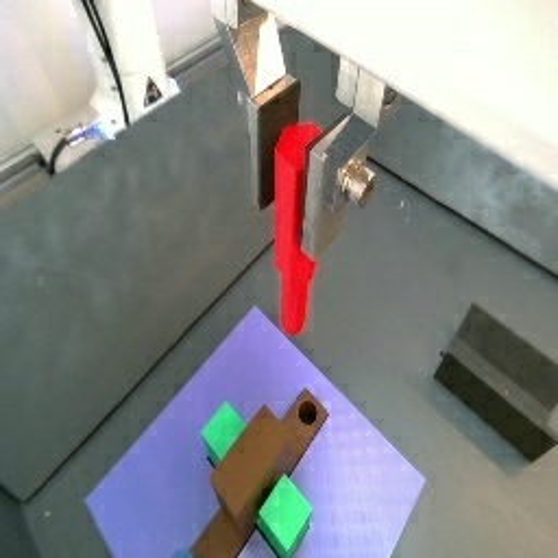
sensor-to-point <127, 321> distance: 42.3 cm.
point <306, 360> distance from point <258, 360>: 5.4 cm.
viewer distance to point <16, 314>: 36.0 cm.
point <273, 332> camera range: 40.3 cm.
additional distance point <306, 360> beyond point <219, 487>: 13.8 cm.
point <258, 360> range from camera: 38.6 cm.
